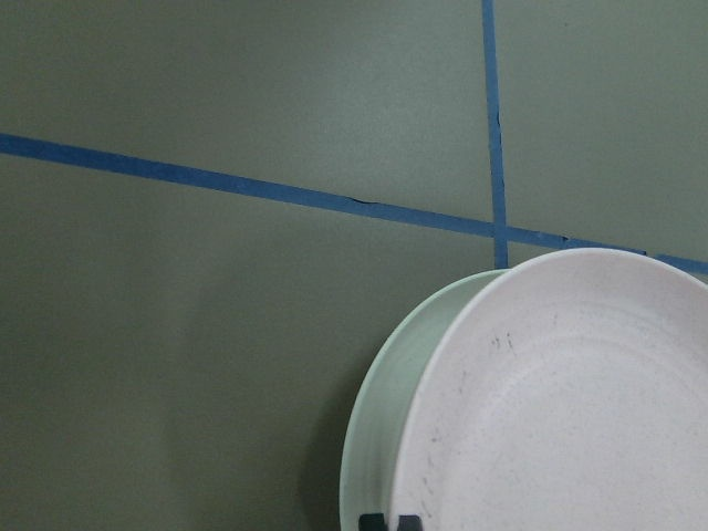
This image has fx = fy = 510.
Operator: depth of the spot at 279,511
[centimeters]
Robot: Depth: 24.5 cm.
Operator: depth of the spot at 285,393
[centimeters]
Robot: Depth: 25.8 cm.
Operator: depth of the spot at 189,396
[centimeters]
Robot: Depth: 24.3 cm.
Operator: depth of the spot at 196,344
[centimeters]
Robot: Depth: 25.0 cm.
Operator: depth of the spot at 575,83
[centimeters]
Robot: Depth: 38.7 cm.
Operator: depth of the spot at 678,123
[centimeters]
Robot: Depth: 41.8 cm.
